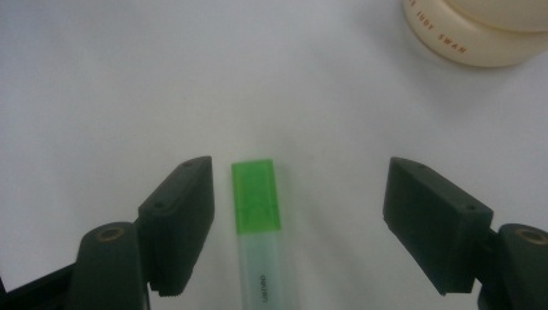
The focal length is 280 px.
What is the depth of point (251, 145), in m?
0.18
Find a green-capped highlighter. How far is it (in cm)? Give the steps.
Location: (256, 199)
Endpoints: (238, 237), (281, 234)
Size in the image = √((281 - 238)² + (237 - 234)²) = 43 px
Actual size ≈ 2.2 cm
Distance from the camera = focal length · actual size / size in the image = 280 · 2.2 / 43 = 14.3 cm
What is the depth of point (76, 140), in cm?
18.2
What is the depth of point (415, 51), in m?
0.19
